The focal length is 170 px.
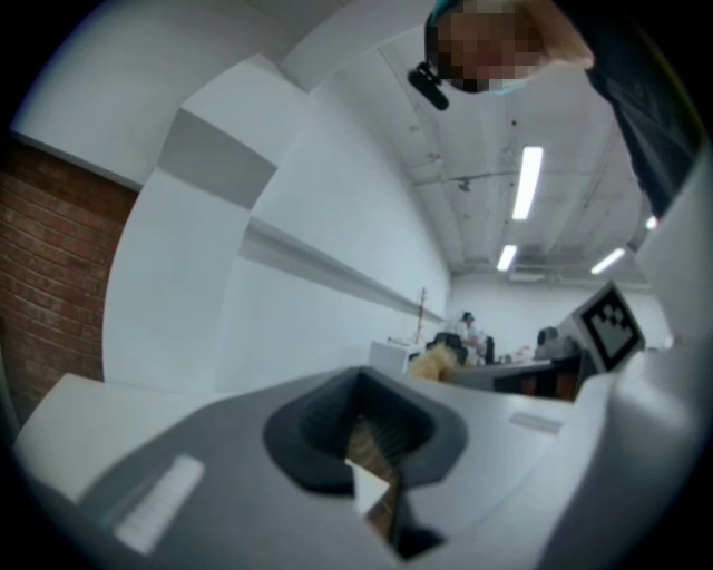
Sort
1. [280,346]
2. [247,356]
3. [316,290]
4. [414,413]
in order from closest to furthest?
[414,413] → [247,356] → [280,346] → [316,290]

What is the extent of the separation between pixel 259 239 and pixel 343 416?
827 mm

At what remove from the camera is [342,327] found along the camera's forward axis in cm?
118.9

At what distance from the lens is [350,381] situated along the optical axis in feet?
0.32

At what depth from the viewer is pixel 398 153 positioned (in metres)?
1.63

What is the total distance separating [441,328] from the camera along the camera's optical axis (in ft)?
13.81

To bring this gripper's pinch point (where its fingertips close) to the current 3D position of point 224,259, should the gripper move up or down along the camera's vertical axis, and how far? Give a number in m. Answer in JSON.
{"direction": "up", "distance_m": 0.136}

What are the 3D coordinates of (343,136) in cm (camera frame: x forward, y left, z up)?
(93.6, 9.6, 101.6)

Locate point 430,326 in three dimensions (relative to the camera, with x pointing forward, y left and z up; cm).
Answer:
(325.2, -150.1, -88.6)

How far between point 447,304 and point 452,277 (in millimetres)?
877

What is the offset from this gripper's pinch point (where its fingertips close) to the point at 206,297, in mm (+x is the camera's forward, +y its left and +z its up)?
(338, 509, 7)

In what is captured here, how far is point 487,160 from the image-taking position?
151.9cm

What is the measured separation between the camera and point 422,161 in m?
1.66

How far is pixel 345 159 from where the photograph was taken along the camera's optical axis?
0.97 m

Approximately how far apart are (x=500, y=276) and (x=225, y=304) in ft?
19.18

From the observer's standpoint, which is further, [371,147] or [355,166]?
[371,147]

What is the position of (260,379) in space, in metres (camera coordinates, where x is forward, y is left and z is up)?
(0.710, 0.489, -0.479)

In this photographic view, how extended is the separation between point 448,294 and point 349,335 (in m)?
4.18

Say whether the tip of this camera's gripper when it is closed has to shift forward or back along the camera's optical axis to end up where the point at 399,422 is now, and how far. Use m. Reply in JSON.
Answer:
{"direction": "back", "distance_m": 0.043}

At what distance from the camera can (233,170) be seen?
0.41 metres

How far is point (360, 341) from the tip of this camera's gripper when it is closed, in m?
1.32

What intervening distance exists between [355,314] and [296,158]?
1.10 m

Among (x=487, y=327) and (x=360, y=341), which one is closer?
(x=360, y=341)

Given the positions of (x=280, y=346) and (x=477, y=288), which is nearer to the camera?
(x=280, y=346)

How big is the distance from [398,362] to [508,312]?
4665 millimetres

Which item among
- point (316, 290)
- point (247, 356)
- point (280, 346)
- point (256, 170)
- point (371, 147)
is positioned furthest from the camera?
point (371, 147)

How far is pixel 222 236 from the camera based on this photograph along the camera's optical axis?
0.48 metres
